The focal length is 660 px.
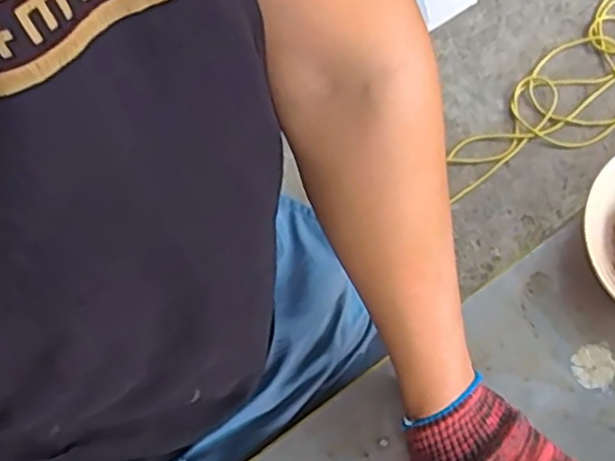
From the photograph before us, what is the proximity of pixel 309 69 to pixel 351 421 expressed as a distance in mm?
279

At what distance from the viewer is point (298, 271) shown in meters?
0.513

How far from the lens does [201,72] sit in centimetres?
28.7

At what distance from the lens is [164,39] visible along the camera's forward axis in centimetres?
27.2

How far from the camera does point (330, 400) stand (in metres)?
0.511

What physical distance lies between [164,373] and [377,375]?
0.582 ft

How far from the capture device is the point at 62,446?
1.487 feet

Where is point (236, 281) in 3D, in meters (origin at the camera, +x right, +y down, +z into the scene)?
(-0.036, 0.031, 0.377)

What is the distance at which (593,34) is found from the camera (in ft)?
4.921

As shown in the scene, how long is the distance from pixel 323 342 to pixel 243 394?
3.31 inches

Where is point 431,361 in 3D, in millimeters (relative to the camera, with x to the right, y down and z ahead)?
(82, 87, 420)

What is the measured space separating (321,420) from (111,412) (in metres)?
0.161

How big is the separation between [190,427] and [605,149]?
120.8cm

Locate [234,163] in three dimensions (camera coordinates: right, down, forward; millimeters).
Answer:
(-31, -29, 325)

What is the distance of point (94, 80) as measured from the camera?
10.51 inches

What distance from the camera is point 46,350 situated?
12.98 inches

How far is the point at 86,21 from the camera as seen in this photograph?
10.03 inches
